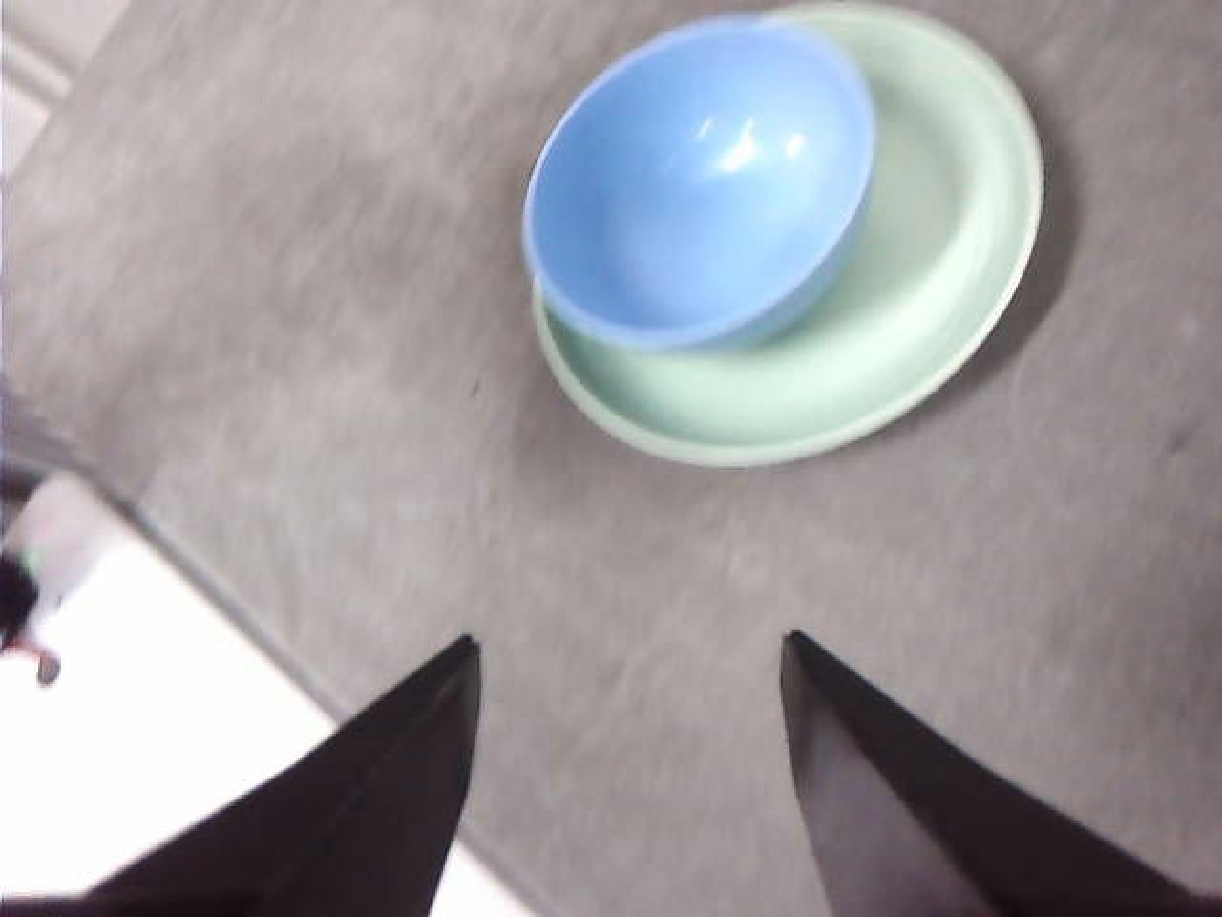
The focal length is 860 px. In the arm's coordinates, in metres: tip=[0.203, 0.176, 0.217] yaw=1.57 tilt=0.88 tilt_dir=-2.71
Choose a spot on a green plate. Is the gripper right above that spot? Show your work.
Green plate: at (927, 285)
Spot straight below the gripper: (890, 758)
Error right in the picture ≈ 0.033 m
Error up in the picture ≈ 0.166 m
Picture right, in the arm's axes = (cos(yaw), sin(yaw)) = (cos(1.57), sin(1.57)) = (0.001, 1.000)
Picture up, in the arm's axes = (-sin(yaw), cos(yaw)) = (-1.000, 0.001)
Move = error right × picture right + error up × picture up = 0.033 × (0.001, 1.000) + 0.166 × (-1.000, 0.001) = (-0.166, 0.033) m
Target = tip + move = (0.203, 0.176) + (-0.166, 0.033) = (0.037, 0.209) m
Distance to move = √((-0.166)² + 0.033²) = 0.169 m
Lined up (within 0.02 m)? 0.169 ≥ 0.02, so no
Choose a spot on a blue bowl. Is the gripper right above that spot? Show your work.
Blue bowl: at (701, 180)
Spot straight below the gripper: (890, 758)
Error right in the picture ≈ -0.051 m
Error up in the picture ≈ 0.239 m
Picture right, in the arm's axes = (cos(yaw), sin(yaw)) = (cos(1.57), sin(1.57)) = (0.001, 1.000)
Picture up, in the arm's axes = (-sin(yaw), cos(yaw)) = (-1.000, 0.001)
Move = error right × picture right + error up × picture up = -0.051 × (0.001, 1.000) + 0.239 × (-1.000, 0.001) = (-0.239, -0.051) m
Target = tip + move = (0.203, 0.176) + (-0.239, -0.051) = (-0.036, 0.125) m
Distance to move = √((-0.239)² + (-0.051)²) = 0.244 m
Lined up (within 0.02 m)? 0.244 ≥ 0.02, so no
